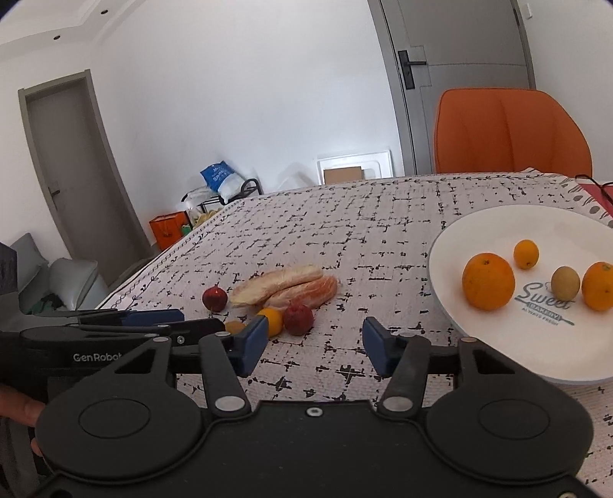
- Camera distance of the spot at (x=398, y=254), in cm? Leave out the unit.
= 28.1
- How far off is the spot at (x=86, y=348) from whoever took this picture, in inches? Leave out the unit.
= 4.0
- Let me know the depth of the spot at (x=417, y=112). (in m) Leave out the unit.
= 1.411
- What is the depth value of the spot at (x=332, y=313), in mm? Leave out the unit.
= 233
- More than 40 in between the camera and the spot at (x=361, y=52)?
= yes
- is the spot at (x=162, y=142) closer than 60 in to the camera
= no
